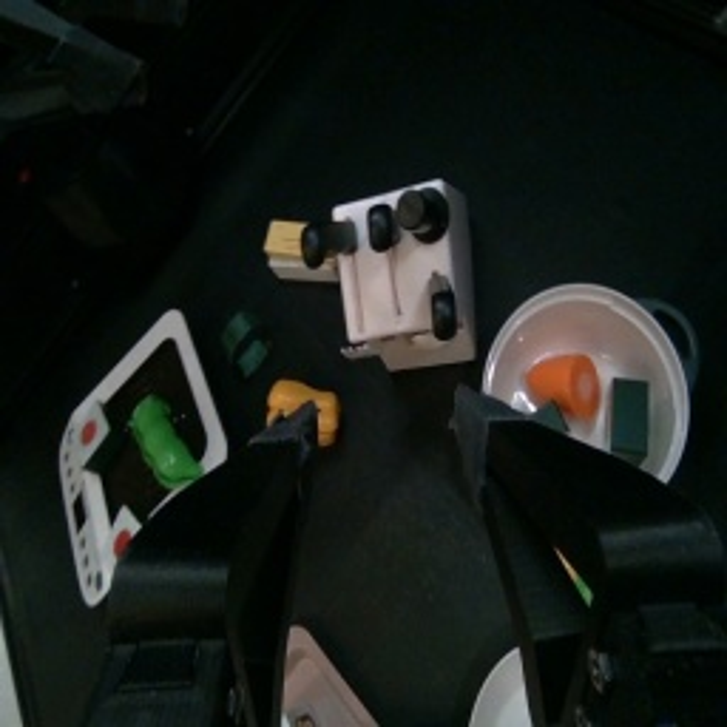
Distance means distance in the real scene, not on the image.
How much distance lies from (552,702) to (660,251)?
300 millimetres

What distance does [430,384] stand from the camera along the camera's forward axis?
0.357 m

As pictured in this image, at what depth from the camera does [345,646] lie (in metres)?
0.325

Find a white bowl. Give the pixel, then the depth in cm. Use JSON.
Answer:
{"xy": [558, 322], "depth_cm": 30.4}

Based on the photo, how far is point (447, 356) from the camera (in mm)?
340

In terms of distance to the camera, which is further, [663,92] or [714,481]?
[663,92]

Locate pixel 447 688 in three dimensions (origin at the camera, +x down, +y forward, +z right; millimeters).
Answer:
(160, 292, 56)

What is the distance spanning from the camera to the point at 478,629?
29.6cm

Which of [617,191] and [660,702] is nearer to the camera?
[660,702]

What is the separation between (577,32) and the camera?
0.396 metres

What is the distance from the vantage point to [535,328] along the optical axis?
303mm

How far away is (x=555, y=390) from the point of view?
298 millimetres

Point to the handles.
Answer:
[424, 211]

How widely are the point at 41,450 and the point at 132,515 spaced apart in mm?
184

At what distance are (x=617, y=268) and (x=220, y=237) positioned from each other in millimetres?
390

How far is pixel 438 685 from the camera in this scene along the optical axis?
0.295 metres

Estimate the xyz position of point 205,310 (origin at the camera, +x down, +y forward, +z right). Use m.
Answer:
(-0.043, 0.473, -0.167)

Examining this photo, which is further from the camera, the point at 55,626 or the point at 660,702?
the point at 55,626

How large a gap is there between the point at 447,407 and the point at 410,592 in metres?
0.106
